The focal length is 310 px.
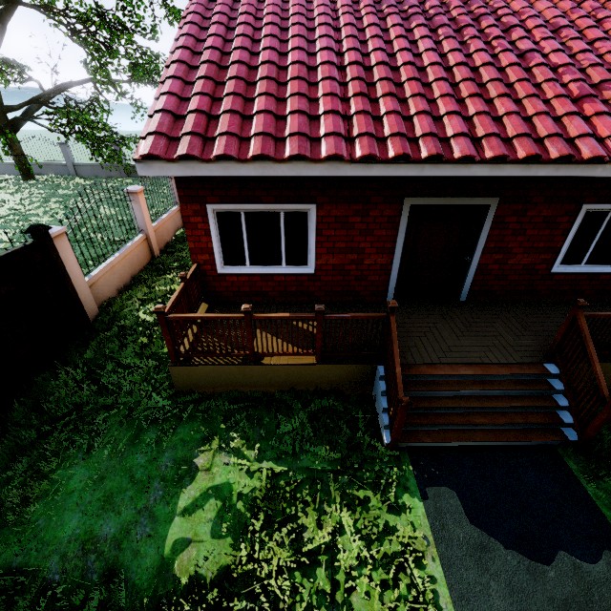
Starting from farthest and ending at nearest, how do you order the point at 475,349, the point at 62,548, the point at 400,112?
the point at 475,349 → the point at 400,112 → the point at 62,548

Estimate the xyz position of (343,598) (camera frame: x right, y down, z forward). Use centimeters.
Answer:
(41, 316, 330)

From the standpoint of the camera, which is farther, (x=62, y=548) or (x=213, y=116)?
(x=213, y=116)

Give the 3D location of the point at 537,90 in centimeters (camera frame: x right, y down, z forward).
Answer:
(421, -390, 554)

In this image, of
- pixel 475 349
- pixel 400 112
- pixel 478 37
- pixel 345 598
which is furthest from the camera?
pixel 478 37

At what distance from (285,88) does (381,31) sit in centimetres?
287

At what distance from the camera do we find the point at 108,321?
721 centimetres

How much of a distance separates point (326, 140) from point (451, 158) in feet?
6.30

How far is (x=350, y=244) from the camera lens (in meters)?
6.09

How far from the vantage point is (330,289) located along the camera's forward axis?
6.64 m

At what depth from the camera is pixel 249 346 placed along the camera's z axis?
4.94 metres

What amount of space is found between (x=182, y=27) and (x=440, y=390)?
28.5ft

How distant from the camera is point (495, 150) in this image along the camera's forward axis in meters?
4.65

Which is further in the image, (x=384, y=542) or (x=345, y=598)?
(x=384, y=542)

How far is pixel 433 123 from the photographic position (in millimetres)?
5059

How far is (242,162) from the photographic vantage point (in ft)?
15.4

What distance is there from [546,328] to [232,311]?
6254mm

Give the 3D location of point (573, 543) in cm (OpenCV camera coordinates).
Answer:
(324, 288, 370)

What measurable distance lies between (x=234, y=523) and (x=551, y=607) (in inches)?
141

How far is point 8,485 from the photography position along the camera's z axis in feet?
13.7

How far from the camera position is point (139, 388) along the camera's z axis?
5.59 meters

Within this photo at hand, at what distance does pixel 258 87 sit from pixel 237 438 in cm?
593

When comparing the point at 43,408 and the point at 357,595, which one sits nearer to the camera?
the point at 357,595
